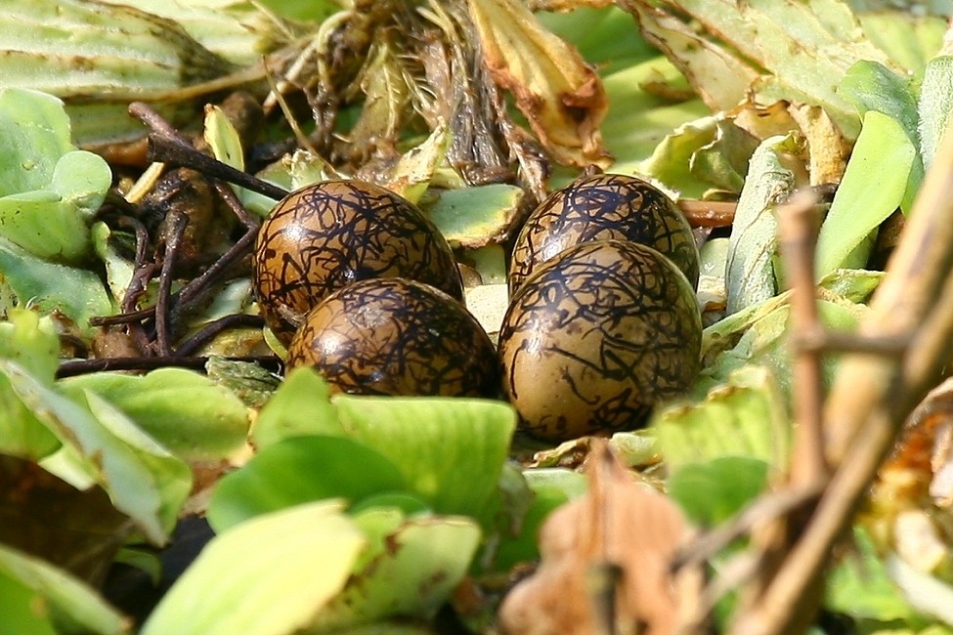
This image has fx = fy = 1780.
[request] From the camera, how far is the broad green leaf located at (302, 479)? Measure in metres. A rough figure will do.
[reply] It's about 0.27 metres away.
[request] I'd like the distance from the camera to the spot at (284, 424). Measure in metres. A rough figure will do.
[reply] 0.28 metres.
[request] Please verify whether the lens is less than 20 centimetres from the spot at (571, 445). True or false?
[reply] false
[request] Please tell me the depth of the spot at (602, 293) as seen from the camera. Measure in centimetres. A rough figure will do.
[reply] Close to 36 centimetres.
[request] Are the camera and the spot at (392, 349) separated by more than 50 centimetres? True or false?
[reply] false
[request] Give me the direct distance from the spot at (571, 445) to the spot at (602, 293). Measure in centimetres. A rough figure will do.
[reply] Somewhere around 3 centimetres.
